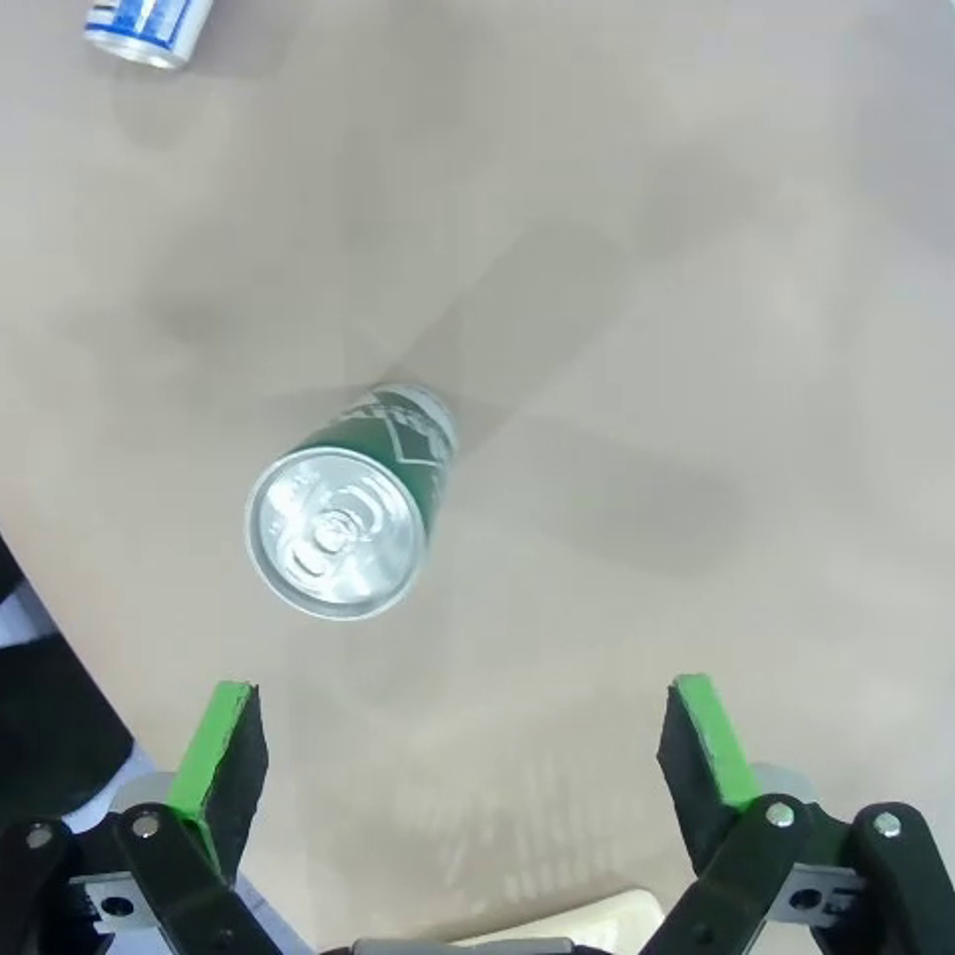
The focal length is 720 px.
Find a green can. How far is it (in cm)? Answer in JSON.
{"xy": [343, 512], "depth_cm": 20.1}
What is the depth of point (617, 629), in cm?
33.6
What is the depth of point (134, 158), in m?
0.30
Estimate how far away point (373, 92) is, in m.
0.28
